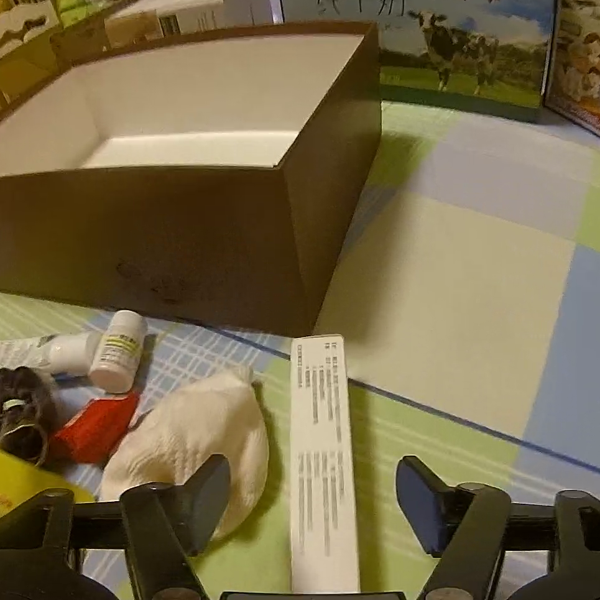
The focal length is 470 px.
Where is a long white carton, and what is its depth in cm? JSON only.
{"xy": [323, 459], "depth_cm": 19.4}
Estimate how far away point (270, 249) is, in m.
0.225
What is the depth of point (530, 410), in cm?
23.5
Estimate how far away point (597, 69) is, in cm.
33.6
